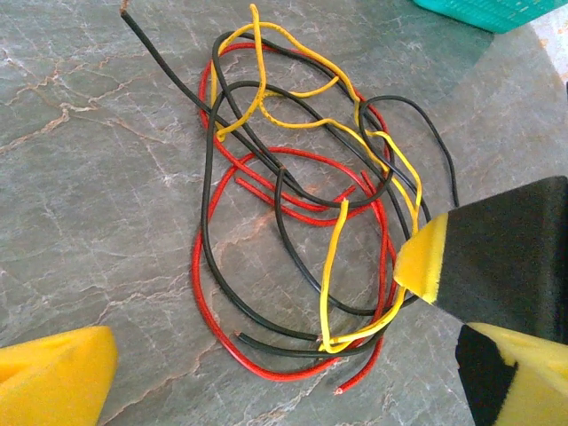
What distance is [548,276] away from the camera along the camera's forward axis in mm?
102

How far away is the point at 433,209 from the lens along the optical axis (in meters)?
0.262

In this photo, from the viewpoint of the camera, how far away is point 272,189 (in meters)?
0.193

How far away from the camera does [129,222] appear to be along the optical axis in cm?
15.2

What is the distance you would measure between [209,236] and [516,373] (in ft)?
0.415

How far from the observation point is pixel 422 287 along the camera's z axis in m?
0.129

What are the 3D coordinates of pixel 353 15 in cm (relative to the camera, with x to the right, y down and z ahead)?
(6.5, -17.4, 30.4)

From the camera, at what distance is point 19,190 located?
0.446 ft

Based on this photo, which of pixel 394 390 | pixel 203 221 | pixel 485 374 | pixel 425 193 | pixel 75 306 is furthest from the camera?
pixel 425 193

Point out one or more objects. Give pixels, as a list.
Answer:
- cables (293, 222)
- yellow cable (328, 266)

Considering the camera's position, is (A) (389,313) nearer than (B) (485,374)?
No

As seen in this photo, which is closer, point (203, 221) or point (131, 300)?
point (131, 300)

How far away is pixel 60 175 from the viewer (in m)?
0.145

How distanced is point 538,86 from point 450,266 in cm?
49.9

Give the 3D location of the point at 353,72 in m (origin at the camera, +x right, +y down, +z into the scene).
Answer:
(0.058, -0.111, 0.274)

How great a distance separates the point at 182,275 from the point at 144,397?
0.049 m

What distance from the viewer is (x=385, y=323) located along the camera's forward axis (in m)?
0.186

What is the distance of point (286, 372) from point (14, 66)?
0.602ft
